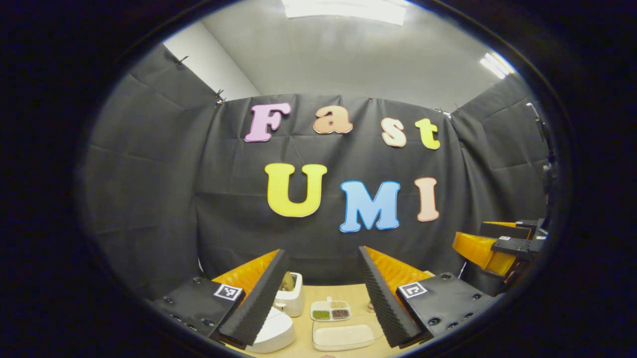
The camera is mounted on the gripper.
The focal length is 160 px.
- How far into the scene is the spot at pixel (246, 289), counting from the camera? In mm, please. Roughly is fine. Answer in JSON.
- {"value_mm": 71}
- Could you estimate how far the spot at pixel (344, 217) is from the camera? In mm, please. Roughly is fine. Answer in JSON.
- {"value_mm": 880}
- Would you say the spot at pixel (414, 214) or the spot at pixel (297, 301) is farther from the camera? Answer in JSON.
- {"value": "spot at pixel (414, 214)"}
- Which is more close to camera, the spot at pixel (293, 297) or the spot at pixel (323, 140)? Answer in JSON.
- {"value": "spot at pixel (293, 297)"}
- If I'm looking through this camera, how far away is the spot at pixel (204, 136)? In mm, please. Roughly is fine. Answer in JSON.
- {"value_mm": 930}
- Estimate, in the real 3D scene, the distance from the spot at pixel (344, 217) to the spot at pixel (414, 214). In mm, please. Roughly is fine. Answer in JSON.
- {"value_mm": 464}
